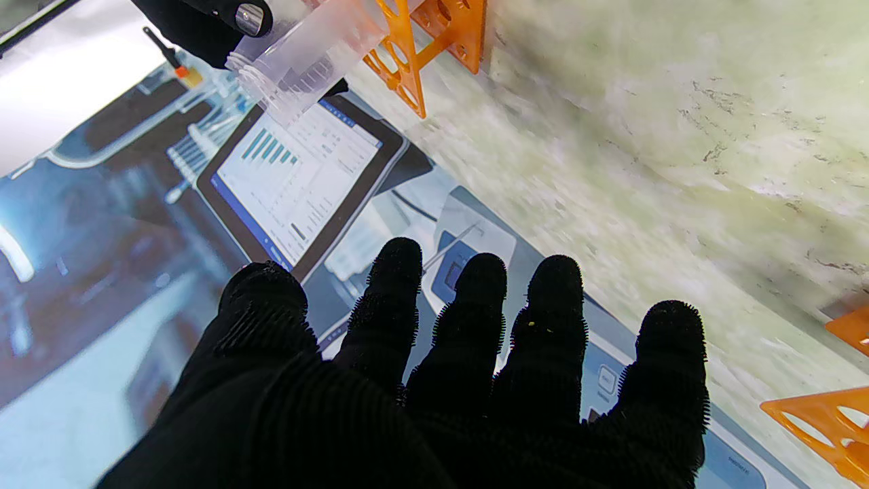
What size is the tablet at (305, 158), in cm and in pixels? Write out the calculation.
True size ≈ 38.3 cm
Opposite edges: (240, 246), (349, 101)
Size in the image = √((349 - 240)² + (246 - 101)²) = 181 px
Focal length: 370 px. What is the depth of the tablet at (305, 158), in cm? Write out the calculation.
Distance = focal length · true size / size in the image = 370 · 38.3 / 181 = 78.3 cm
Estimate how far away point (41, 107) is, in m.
0.931
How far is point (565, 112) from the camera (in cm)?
21.4
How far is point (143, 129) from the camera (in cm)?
85.9
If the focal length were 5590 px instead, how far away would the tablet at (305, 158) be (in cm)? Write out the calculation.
Distance = focal length · true size / size in the image = 5590 · 38.3 / 181 = 1182.9 cm
